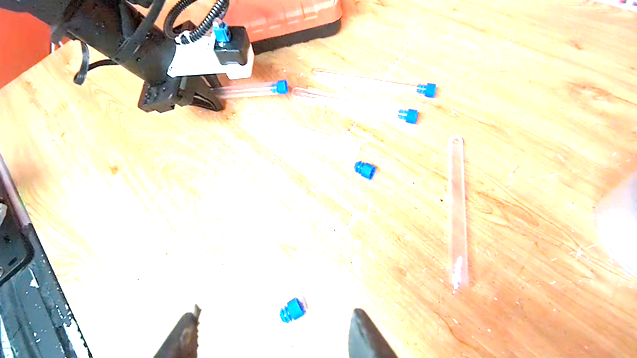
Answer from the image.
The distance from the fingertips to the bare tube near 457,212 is 11 inches.
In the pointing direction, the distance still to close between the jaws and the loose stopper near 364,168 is 10 inches.
